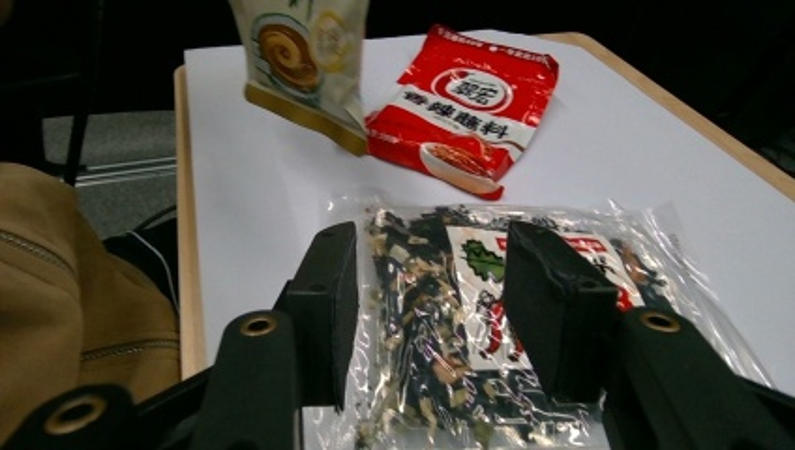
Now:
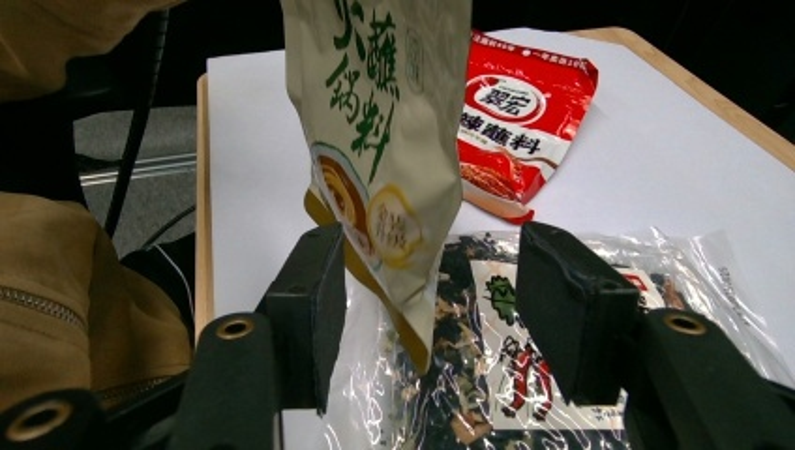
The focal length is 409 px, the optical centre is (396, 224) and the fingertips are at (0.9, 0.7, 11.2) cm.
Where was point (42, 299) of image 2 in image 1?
[35, 245]
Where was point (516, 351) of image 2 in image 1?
[491, 302]
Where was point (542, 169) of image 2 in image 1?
[510, 151]
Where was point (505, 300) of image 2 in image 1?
[479, 260]
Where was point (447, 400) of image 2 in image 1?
[428, 346]
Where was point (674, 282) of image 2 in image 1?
[630, 245]
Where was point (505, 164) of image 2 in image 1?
[476, 146]
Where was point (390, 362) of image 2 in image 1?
[375, 318]
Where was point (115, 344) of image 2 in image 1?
[101, 308]
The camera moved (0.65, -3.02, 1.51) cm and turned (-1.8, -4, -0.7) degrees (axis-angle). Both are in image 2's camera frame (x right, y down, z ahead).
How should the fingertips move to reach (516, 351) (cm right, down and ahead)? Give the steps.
Same point in image 1: (491, 302)
Lens distortion: small
Without the rotation = (491, 302) rotated by (1.8, 4, 0.7) degrees = (520, 291)
Disparity in y = 291 - 351 = -60 px
Pixels from centre = 291 - 224 = 67 px
Depth = (focal length · move down - pixels from centre · move ahead) / disparity = (409 · (-3.02) - 67 · 1.51) / (-60) = (-1235.18 - 101.17) / (-60) = -1336.35 / (-60) = 22.3 cm
Right of the camera = (x - centre x) · depth / focal length = (516 - 396) · 22.3 / 409 = 6.5 cm
Down from the camera = (y - centre y) · depth / focal length = (351 - 224) · 22.3 / 409 = 6.9 cm
From the fingertips = (right, down, depth) - fingertips = (6.5, 6.9, 22.3) - (0.9, 0.7, 11.2) = (5.6, 6.2, 11.1) cm
Would closing now pinch that exact spot? no
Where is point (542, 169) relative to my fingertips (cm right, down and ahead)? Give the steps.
Same point in image 1: (510, 151)
Lens distortion: small
Without the rotation = (510, 151) rotated by (1.8, 4, 0.7) degrees = (543, 137)
Disparity in y = 137 - 169 = -32 px
Pixels from centre = 137 - 224 = -87 px
Depth = (focal length · move down - pixels from centre · move ahead) / disparity = (409 · (-3.02) - (-87) · 1.51) / (-32) = (-1235.18 - (-131.37)) / (-32) = -1103.81 / (-32) = 34.5 cm
Right of the camera = (x - centre x) · depth / focal length = (542 - 396) · 34.5 / 409 = 12.3 cm
Down from the camera = (y - centre y) · depth / focal length = (169 - 224) · 34.5 / 409 = -4.6 cm
From the fingertips = (right, down, depth) - fingertips = (12.3, -4.6, 34.5) - (0.9, 0.7, 11.2) = (11.4, -5.3, 23.3) cm
Would closing now pinch that exact spot? no
